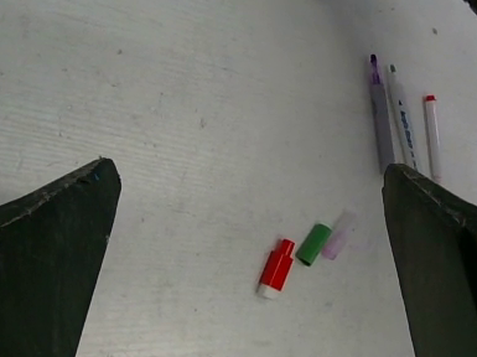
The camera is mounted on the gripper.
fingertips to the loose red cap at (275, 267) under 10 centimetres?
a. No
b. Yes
a.
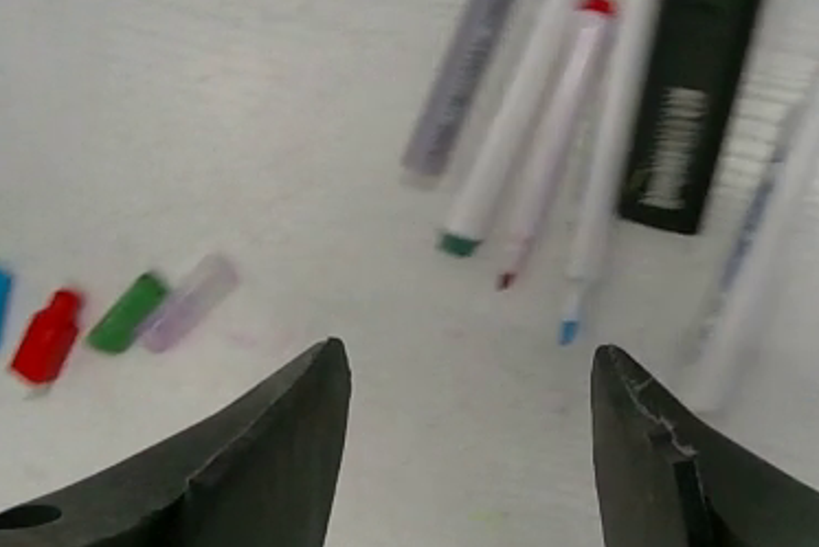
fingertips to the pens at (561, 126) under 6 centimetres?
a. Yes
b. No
b.
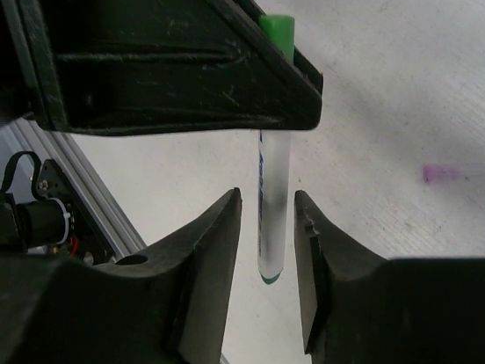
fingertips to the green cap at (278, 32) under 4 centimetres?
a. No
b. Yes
a.
